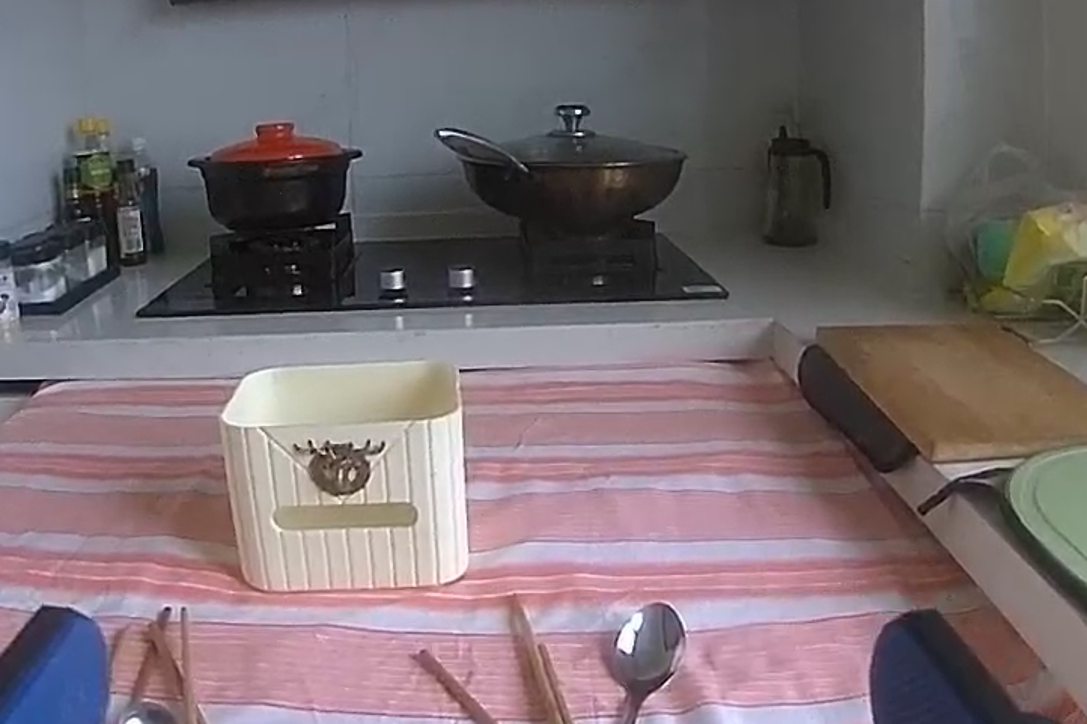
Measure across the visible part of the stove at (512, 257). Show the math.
True size ≈ 72.1 cm
Endpoints: (196, 269), (685, 252)
Apparent size = √((685 - 196)² + (269 - 252)²) = 489 px
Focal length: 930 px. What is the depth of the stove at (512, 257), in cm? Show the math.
Distance from the camera = focal length × true size / apparent size = 930 × 72.1 / 489 = 137.1 cm
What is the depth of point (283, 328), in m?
1.068
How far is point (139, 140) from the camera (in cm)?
153.5
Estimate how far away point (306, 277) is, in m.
1.266
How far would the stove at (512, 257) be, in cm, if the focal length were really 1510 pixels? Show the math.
Distance from the camera = focal length × true size / apparent size = 1510 × 72.1 / 489 = 222.6 cm
